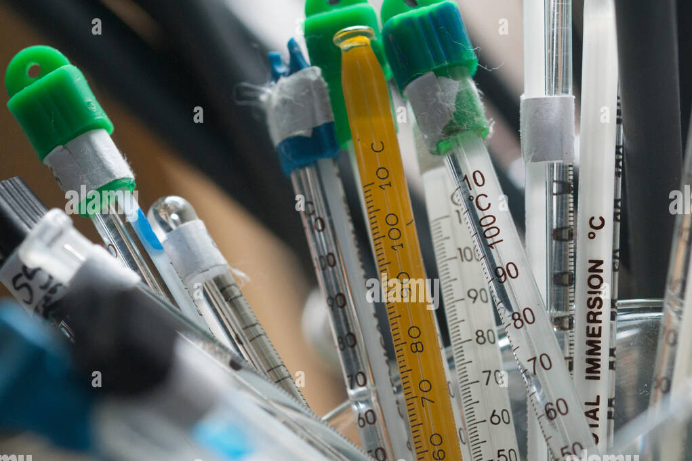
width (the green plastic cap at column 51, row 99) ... 1.6 cm
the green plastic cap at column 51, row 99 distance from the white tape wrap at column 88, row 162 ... 1.4 cm
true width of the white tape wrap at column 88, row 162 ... 1.6 cm
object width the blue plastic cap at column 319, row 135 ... 1.3 cm
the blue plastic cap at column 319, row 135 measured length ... 2.7 cm
